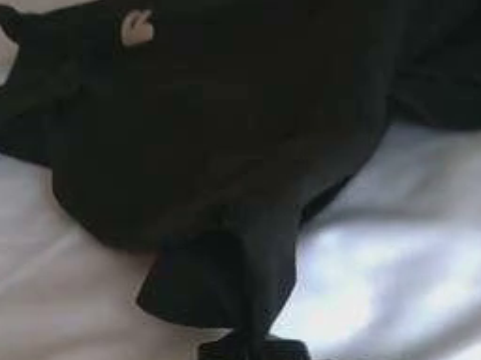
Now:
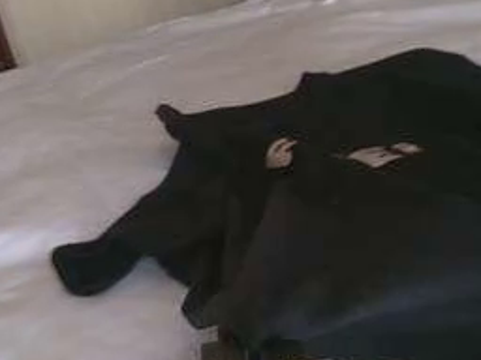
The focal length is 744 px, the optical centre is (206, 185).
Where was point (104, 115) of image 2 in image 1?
out of view
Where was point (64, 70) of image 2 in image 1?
out of view
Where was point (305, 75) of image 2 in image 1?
out of view
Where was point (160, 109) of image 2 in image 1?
out of view
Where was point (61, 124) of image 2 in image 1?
out of view
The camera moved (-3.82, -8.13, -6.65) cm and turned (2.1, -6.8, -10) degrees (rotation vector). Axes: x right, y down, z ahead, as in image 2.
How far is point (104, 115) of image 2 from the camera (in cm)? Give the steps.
Match in image 1: out of view, so can't triangulate
Estimated depth ~ 102.7 cm
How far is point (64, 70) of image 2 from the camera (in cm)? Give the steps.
Match in image 1: out of view, so can't triangulate
Estimated depth ~ 145.4 cm
